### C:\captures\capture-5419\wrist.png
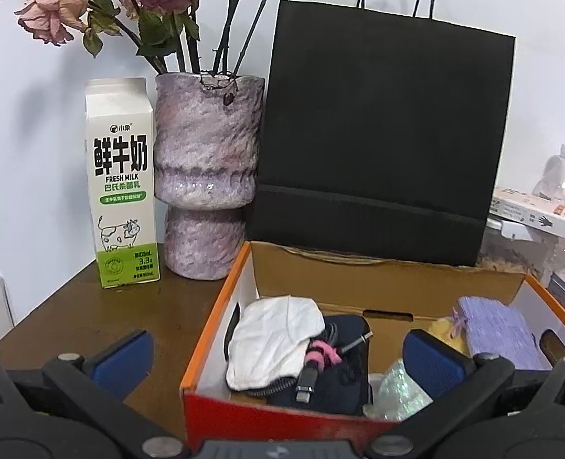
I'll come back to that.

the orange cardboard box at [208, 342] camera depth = 9.6 inches
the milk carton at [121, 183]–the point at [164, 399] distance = 9.0 inches
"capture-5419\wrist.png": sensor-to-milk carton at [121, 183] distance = 15.3 inches
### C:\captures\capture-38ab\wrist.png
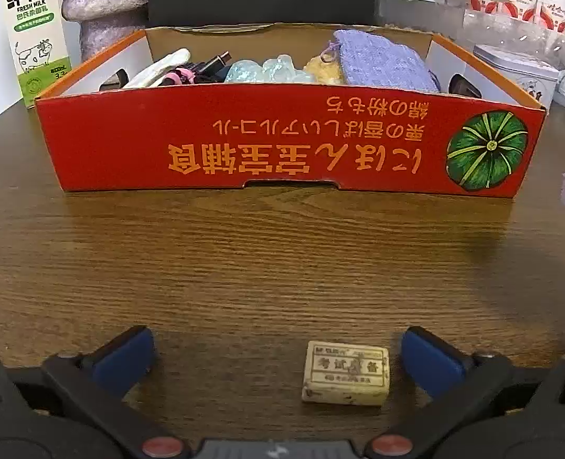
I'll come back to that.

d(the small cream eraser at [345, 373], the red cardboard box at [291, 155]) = 5.3 inches
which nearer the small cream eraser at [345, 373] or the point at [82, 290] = the small cream eraser at [345, 373]
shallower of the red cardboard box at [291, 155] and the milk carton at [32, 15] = the red cardboard box
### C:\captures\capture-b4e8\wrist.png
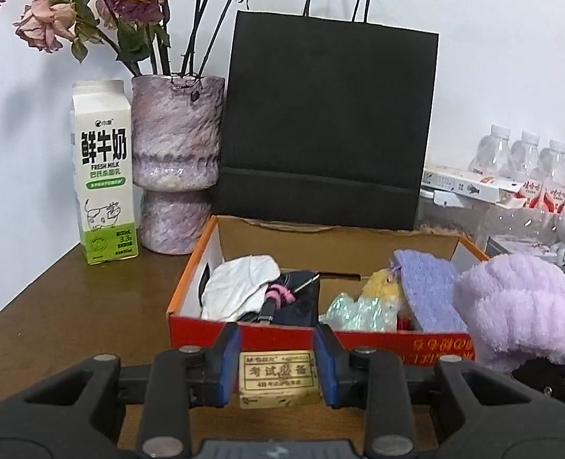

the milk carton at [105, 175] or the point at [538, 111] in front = the milk carton at [105, 175]
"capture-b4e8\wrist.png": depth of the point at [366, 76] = 17.2 inches
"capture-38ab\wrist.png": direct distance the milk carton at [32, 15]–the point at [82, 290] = 14.9 inches
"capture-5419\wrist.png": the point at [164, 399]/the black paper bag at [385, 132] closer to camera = the point at [164, 399]
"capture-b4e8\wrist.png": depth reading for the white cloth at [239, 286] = 14.1 inches
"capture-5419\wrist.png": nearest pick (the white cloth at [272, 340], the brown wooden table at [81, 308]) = the white cloth
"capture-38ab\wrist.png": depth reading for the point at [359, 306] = 6.8 inches
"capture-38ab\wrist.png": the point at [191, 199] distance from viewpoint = 9.3 inches
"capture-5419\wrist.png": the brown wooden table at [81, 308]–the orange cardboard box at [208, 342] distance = 8.4 inches
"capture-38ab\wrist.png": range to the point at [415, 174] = 9.2 inches
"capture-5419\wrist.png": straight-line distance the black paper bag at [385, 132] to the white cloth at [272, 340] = 9.1 inches
